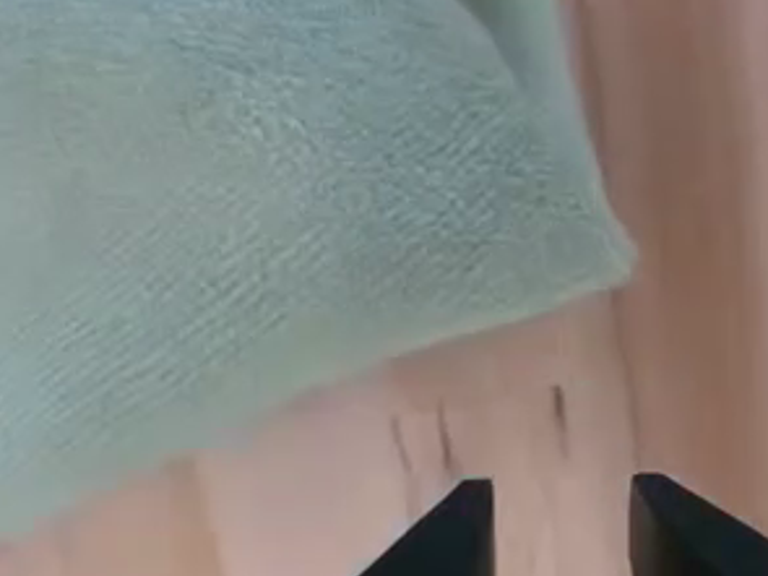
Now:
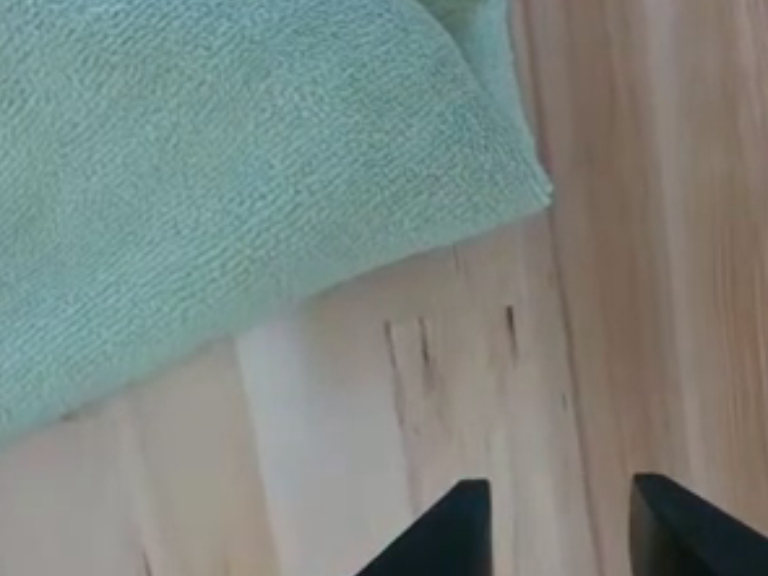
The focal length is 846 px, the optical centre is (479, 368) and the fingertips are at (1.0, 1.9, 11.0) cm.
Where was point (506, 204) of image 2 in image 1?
[568, 277]
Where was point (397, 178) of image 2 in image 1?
[414, 249]
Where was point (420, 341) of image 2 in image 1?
[440, 438]
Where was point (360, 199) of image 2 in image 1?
[360, 281]
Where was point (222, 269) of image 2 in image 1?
[161, 384]
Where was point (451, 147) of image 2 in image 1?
[493, 200]
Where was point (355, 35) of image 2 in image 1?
[345, 33]
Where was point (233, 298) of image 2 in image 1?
[179, 417]
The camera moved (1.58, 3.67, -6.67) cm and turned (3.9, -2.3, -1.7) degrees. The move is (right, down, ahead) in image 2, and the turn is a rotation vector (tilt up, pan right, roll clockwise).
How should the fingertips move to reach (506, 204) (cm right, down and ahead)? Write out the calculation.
Same point in image 1: (568, 277)
Lens distortion: small
With the camera's turn undone = (568, 277) rotated by (-3.9, 2.3, 1.7) degrees = (604, 338)
Shift in y = 338 - 204 = 134 px
Pixels from centre = 338 - 368 = -30 px
Depth = (focal length * move down - pixels from centre * move ahead) / shift = (846 * 3.67 - (-30) * (-6.67)) / 134 = (3104.82 - 200.1) / 134 = 2904.72 / 134 = 21.7 cm
Right of the camera = (x - centre x) * depth / focal length = (506 - 479) * 21.7 / 846 = 0.7 cm
Down from the camera = (y - centre y) * depth / focal length = (204 - 368) * 21.7 / 846 = -4.2 cm
Offset = (right, down, depth) - fingertips = (0.7, -4.2, 21.7) - (1.0, 1.9, 11.0) = (-0.3, -6.1, 10.7) cm
Between the fingers? no
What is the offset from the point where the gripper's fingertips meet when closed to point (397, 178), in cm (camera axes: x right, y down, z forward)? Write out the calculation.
Same point in image 1: (414, 249)
Lens distortion: small
With the camera's turn undone = (414, 249) rotated by (-3.9, 2.3, 1.7) degrees = (451, 306)
Shift in y = 306 - 178 = 128 px
Pixels from centre = 306 - 368 = -62 px
Depth = (focal length * move down - pixels from centre * move ahead) / shift = (846 * 3.67 - (-62) * (-6.67)) / 128 = (3104.82 - 413.54) / 128 = 2691.28 / 128 = 21.0 cm
Right of the camera = (x - centre x) * depth / focal length = (397 - 479) * 21.0 / 846 = -2.0 cm
Down from the camera = (y - centre y) * depth / focal length = (178 - 368) * 21.0 / 846 = -4.7 cm
Offset = (right, down, depth) - fingertips = (-2.0, -4.7, 21.0) - (1.0, 1.9, 11.0) = (-3.0, -6.6, 10.0) cm
Between the fingers? no
